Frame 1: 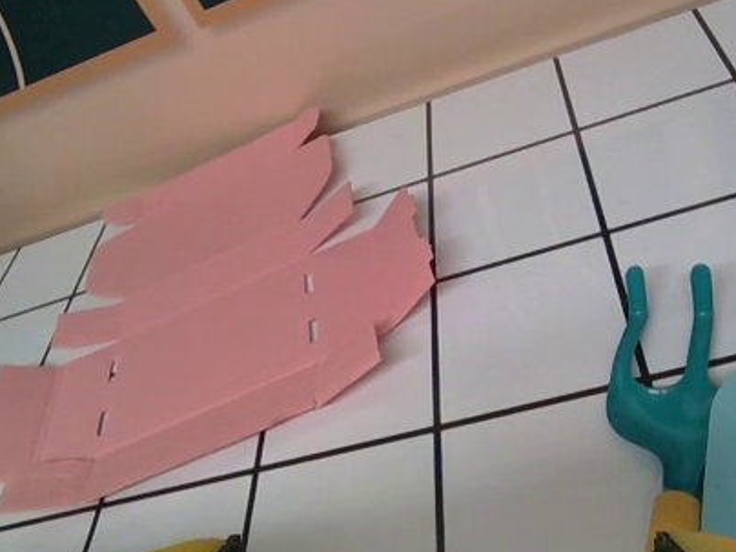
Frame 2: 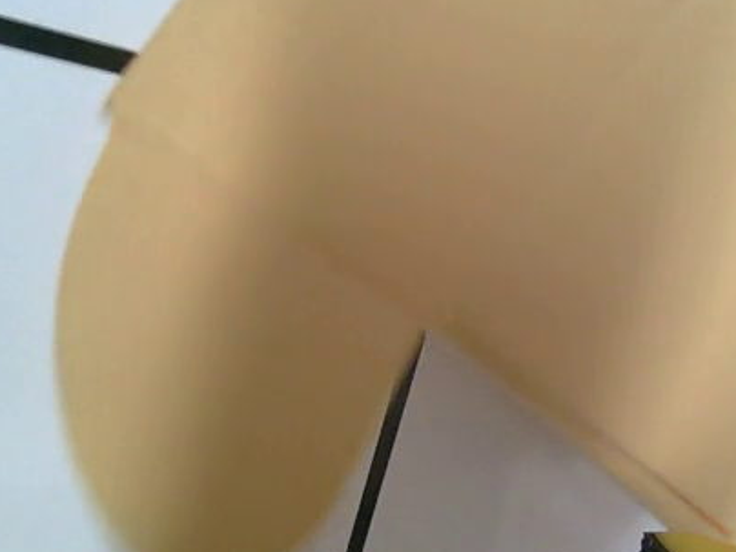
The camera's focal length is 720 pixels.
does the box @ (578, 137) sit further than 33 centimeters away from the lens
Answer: nope
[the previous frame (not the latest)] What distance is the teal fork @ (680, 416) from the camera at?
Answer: around 28.1 centimeters
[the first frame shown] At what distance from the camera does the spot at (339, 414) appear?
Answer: around 37.4 centimeters
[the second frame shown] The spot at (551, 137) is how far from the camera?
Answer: around 14.0 centimeters
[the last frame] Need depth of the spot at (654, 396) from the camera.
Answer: around 17.5 centimeters
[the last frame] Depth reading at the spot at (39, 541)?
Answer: around 13.1 centimeters
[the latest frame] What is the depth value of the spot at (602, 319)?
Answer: around 16.0 centimeters
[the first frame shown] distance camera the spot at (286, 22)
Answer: around 56.2 centimeters
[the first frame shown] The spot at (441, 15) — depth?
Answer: around 54.8 centimeters
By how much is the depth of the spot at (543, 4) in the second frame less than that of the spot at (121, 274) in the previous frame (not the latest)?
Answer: 43.3 centimeters
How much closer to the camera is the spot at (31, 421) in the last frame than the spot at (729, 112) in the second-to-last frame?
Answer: 28.0 centimeters
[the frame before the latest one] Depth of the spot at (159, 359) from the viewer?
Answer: around 47.1 centimeters
